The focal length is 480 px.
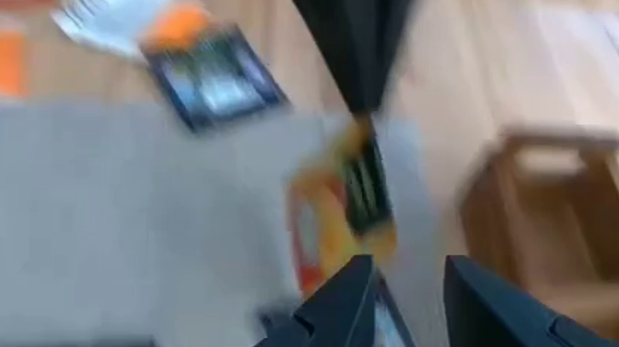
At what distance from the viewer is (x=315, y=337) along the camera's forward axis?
6.6 centimetres

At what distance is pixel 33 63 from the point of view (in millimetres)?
308

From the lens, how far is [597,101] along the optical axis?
0.346 meters

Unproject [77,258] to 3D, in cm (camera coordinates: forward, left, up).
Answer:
(23.9, 10.7, -4.0)

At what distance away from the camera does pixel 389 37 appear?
0.194 m

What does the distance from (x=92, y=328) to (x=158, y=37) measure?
0.626ft

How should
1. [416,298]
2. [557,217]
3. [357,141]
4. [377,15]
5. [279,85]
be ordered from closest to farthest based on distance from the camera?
[377,15]
[357,141]
[416,298]
[557,217]
[279,85]

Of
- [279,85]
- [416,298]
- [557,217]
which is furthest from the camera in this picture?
[279,85]

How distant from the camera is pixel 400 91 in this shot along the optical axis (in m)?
0.328

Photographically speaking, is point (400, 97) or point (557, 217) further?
point (400, 97)

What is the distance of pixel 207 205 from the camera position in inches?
10.31

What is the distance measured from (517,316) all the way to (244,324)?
0.575 ft

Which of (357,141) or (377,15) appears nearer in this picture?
(377,15)

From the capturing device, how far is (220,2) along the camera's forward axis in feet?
1.180

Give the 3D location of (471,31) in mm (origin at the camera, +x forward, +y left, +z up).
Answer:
(377, -130, 114)

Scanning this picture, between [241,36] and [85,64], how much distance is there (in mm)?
97

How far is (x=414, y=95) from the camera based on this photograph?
1.072ft

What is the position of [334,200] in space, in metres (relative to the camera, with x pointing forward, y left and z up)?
(0.226, -0.013, -0.013)

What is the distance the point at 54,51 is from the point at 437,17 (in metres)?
0.270

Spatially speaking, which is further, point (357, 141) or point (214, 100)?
point (214, 100)

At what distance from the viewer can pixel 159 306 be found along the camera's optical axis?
0.229 meters

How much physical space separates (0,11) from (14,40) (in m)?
0.030

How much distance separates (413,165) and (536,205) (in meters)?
0.079
